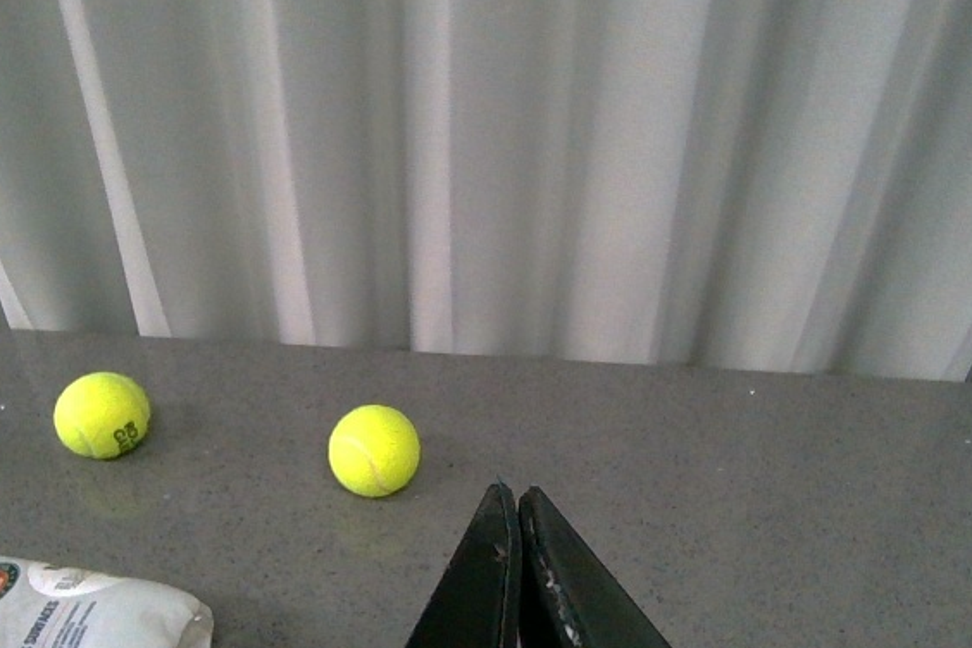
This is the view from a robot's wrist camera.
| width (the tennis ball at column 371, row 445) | 7 cm |
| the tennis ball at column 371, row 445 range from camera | 50 cm |
